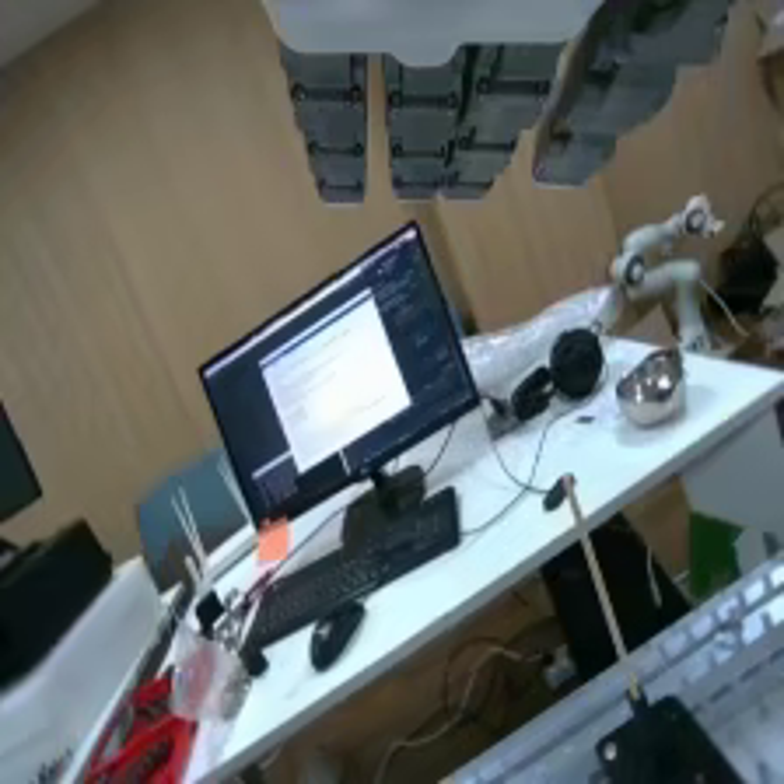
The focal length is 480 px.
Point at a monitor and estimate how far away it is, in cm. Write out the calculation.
Position in the image: (369, 362)
Edges: (234, 464), (450, 315)
Apparent size = sqrt((450 - 234)**2 + (464 - 315)**2) = 262 px
True size ~ 54.3 cm
Depth = focal length * true size / apparent size = 480 * 54.3 / 262 = 99.5 cm
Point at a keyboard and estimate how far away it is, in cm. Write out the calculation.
Position in the image: (421, 533)
Edges: (252, 626), (458, 514)
Apparent size = sqrt((458 - 252)**2 + (626 - 514)**2) = 234 px
True size ~ 44.6 cm
Depth = focal length * true size / apparent size = 480 * 44.6 / 234 = 91.5 cm
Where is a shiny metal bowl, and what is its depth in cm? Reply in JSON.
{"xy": [652, 393], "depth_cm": 78.3}
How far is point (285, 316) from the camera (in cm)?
105.2
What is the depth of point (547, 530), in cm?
72.2
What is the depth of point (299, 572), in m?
1.031
